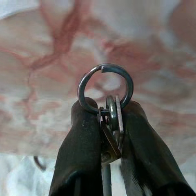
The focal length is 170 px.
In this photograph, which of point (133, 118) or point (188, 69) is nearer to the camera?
point (133, 118)

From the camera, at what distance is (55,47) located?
5.05 inches

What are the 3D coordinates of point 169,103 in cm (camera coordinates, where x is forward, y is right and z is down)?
(17.9, 7.7, 0.6)

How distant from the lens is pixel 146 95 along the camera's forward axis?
6.69 inches

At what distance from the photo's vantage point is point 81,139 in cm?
6.5

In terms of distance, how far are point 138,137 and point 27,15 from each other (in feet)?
0.333

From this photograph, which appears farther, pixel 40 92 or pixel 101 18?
pixel 40 92

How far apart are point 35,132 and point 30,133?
0.083ft

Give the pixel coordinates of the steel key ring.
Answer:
[105, 88]

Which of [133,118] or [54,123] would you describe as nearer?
[133,118]

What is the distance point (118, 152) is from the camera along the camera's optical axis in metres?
0.079

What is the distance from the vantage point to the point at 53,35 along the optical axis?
0.388ft

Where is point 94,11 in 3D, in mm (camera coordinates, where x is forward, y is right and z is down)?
(98, -2, -52)

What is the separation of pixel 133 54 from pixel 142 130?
0.073 meters

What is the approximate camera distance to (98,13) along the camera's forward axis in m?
0.099

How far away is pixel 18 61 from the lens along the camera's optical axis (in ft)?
0.489

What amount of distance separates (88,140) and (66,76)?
10.5cm

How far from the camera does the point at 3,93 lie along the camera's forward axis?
213 millimetres
